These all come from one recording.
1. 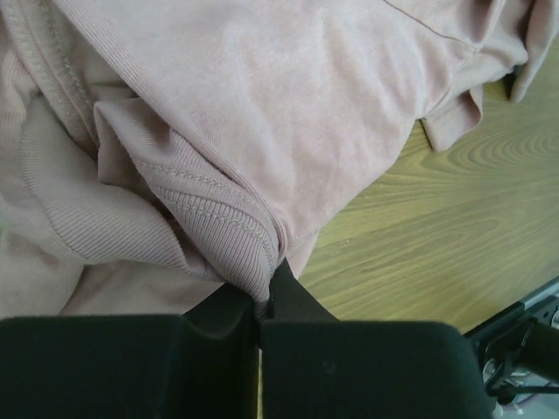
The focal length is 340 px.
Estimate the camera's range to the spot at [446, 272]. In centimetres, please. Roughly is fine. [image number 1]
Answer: The spot at [446, 272] sits 31 cm from the camera.
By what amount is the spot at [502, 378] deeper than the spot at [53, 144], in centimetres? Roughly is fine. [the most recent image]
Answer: How much farther the spot at [502, 378] is than the spot at [53, 144] from the camera: 30 cm.
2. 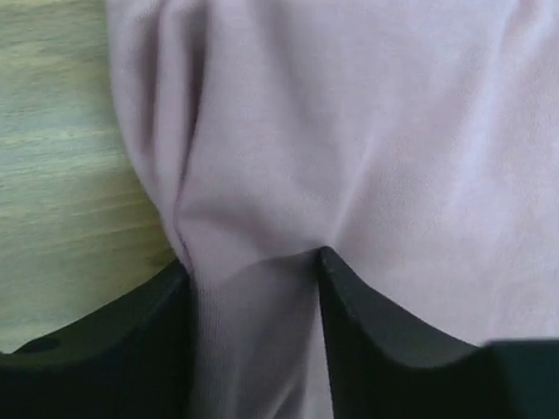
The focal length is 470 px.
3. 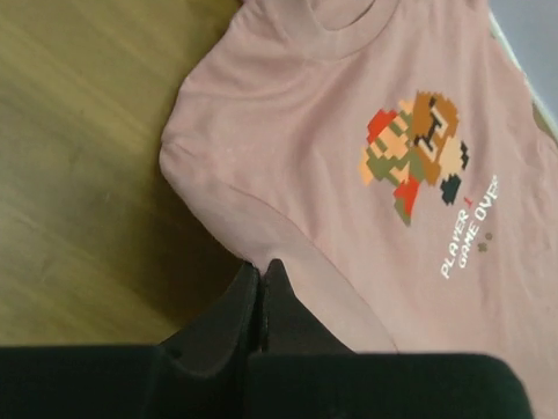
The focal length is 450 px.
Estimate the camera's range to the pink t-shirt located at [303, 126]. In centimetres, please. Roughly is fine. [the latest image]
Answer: The scene depth at the pink t-shirt located at [303, 126] is 34 cm.
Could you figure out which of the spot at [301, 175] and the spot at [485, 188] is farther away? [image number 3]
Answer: Seen from the camera, of the spot at [301, 175] and the spot at [485, 188] the further one is the spot at [485, 188].
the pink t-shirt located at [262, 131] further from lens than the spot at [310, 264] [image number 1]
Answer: no
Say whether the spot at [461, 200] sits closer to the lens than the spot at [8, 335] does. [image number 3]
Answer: no
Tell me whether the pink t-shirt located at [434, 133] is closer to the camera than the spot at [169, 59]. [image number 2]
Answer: no
